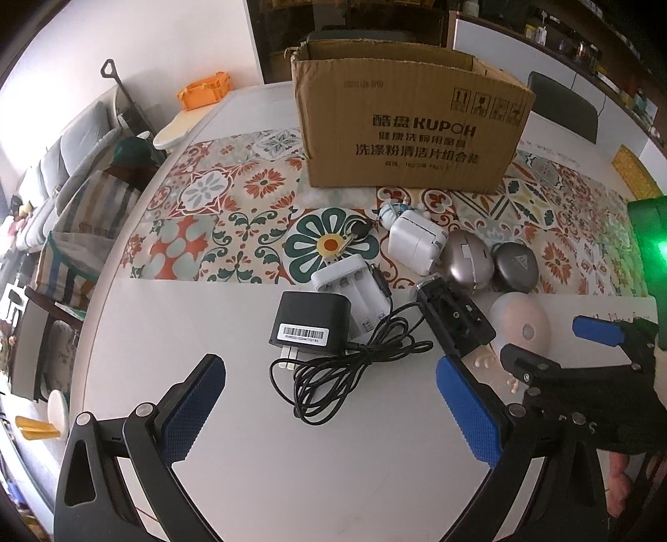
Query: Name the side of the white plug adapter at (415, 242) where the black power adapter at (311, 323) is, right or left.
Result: left
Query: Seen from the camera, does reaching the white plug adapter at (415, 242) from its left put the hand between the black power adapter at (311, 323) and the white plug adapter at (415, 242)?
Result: yes
